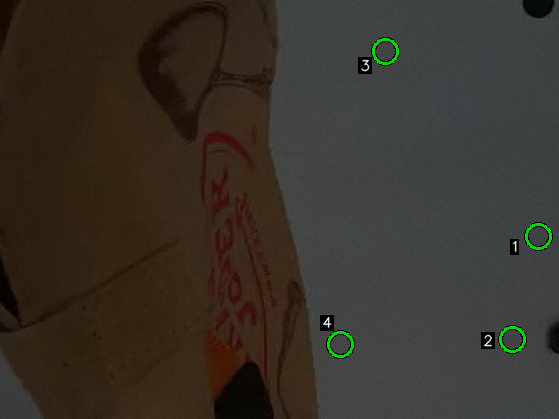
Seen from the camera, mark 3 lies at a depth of thirty-two inches.
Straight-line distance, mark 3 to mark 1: twenty inches.
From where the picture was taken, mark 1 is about thirty-seven inches away.
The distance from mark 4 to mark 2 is sixteen inches.
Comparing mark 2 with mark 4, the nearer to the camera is mark 4.
